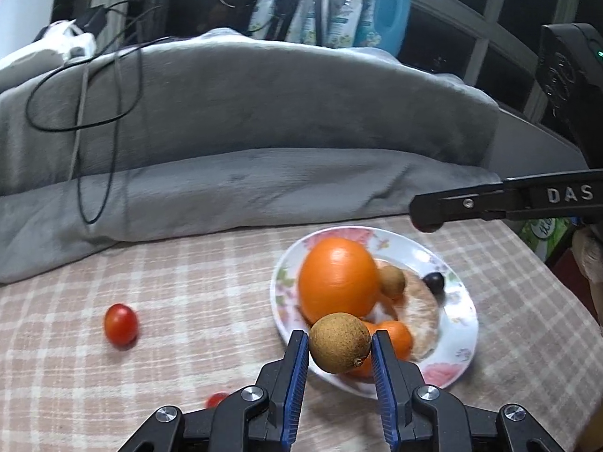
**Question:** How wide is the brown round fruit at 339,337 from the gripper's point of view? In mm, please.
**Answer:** 25

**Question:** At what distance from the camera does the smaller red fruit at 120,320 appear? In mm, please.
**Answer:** 168

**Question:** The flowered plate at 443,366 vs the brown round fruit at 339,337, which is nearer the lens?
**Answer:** brown round fruit

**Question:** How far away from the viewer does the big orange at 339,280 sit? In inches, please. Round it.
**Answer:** 8

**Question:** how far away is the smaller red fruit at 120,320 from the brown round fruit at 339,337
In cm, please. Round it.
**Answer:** 18

